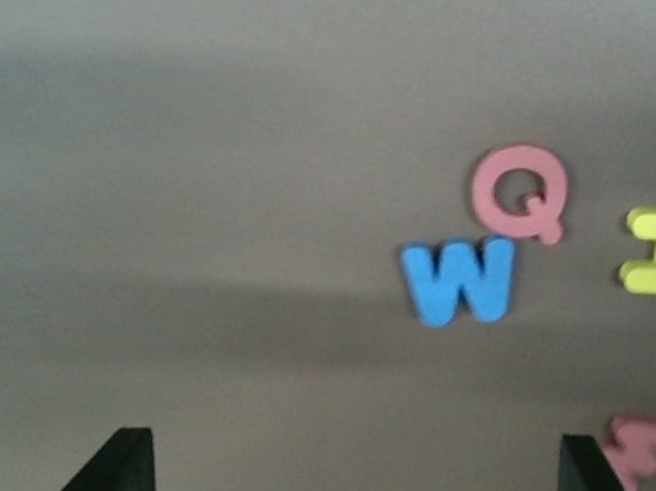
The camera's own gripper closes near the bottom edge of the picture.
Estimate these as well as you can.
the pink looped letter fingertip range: 113 mm
